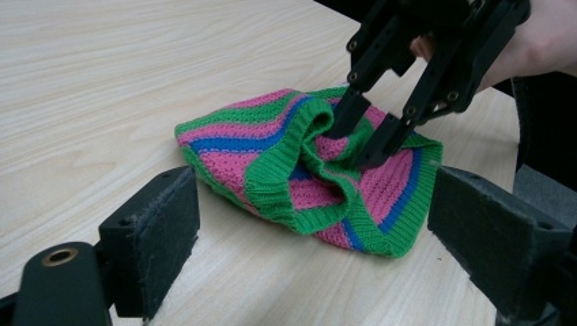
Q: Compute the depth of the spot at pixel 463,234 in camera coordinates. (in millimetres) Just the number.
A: 83
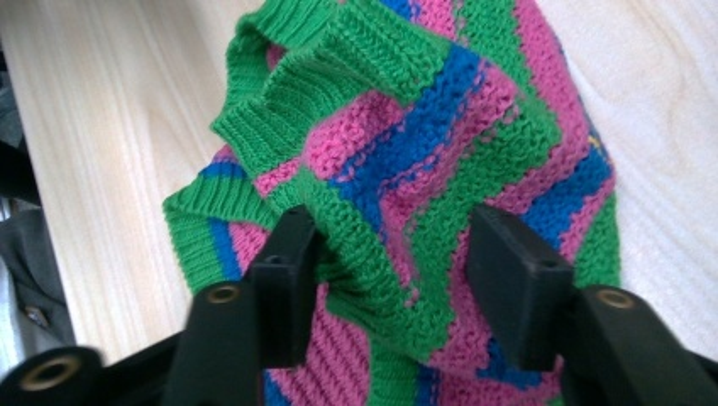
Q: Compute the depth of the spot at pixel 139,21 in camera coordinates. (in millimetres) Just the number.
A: 187
